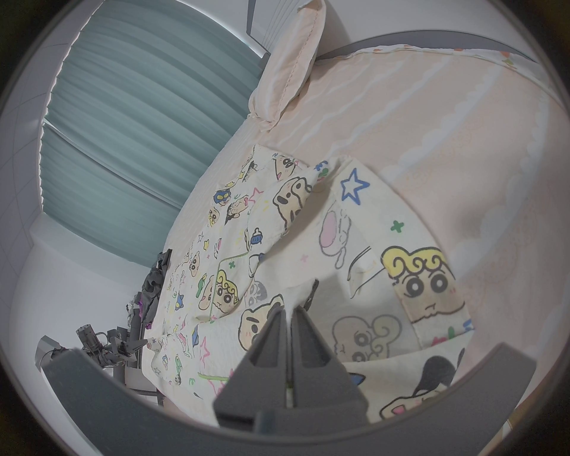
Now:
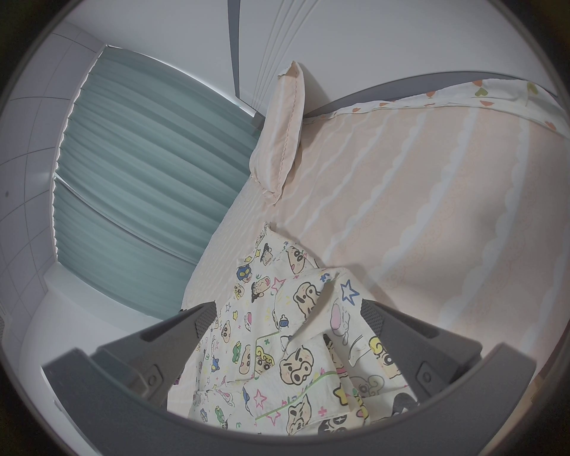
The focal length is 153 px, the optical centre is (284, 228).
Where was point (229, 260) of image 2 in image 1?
[211, 194]
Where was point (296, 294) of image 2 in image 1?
[278, 194]
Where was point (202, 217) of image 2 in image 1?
[191, 159]
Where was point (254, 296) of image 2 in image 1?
[228, 217]
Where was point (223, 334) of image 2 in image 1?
[192, 267]
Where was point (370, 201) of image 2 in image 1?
[384, 111]
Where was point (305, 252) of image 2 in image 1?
[296, 160]
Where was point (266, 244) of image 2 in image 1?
[252, 162]
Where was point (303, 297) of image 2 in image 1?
[286, 197]
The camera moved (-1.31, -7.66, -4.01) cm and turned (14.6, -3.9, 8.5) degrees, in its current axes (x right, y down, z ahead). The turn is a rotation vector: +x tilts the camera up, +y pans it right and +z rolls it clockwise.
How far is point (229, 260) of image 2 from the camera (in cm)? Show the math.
Match in image 1: (211, 194)
Lens distortion: too large to triangulate
Depth ~ 57.6 cm
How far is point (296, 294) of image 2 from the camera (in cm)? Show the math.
Match in image 1: (278, 194)
Lens distortion: small
With the camera's turn undone = (278, 194) rotated by (-14.6, 3.9, -8.5) degrees = (286, 234)
Shift in y = 234 - 294 = -60 px
Pixels from centre = 234 - 228 = 6 px
Depth = (focal length * move down - pixels from centre * move ahead) / shift = (153 * (-7.66) - 6 * (-4.01)) / (-60) = (-1171.98 - (-24.06)) / (-60) = -1147.92 / (-60) = 19.1 cm
